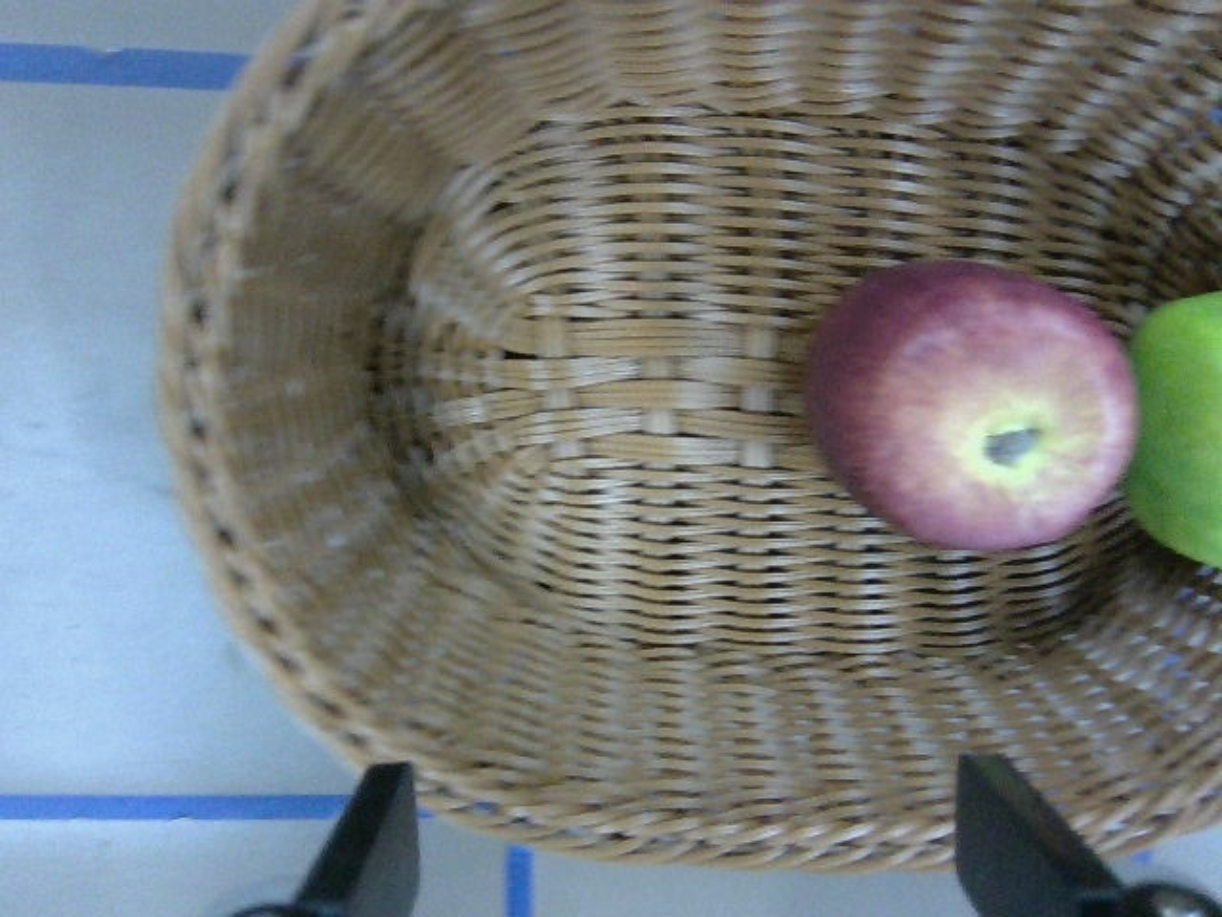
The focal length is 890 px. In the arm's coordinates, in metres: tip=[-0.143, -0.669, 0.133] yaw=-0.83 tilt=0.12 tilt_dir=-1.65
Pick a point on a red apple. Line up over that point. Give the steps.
Red apple: pixel (974, 396)
Spot straight below the gripper: (626, 577)
Offset right in the image ≈ 0.076 m
Offset up in the image ≈ 0.062 m
Image right, in the arm's axes = (cos(yaw), sin(yaw)) = (cos(-0.83), sin(-0.83)) = (0.675, -0.738)
Image up, in the arm's axes = (-sin(yaw), cos(yaw)) = (0.738, 0.675)
Move = offset right × image right + offset up × image up = 0.076 × (0.675, -0.738) + 0.062 × (0.738, 0.675) = (0.097, -0.014) m
Target = tip + move = (-0.143, -0.669) + (0.097, -0.014) = (-0.046, -0.683) m
Length of the move = √(0.097² + (-0.014)²) = 0.098 m
Lined up before moving (within 0.02 m)? 0.098 ≥ 0.02, so no
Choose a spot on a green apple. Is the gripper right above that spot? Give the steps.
Green apple: pixel (1173, 486)
Spot straight below the gripper: (626, 577)
Offset right in the image ≈ 0.141 m
Offset up in the image ≈ 0.034 m
Image right, in the arm's axes = (cos(yaw), sin(yaw)) = (cos(-0.83), sin(-0.83)) = (0.675, -0.738)
Image up, in the arm's axes = (-sin(yaw), cos(yaw)) = (0.738, 0.675)
Move = offset right × image right + offset up × image up = 0.141 × (0.675, -0.738) + 0.034 × (0.738, 0.675) = (0.120, -0.081) m
Target = tip + move = (-0.143, -0.669) + (0.120, -0.081) = (-0.023, -0.750) m
Length of the move = √(0.120² + (-0.081)²) = 0.145 m
Lined up (within 0.02 m)? 0.145 ≥ 0.02, so no
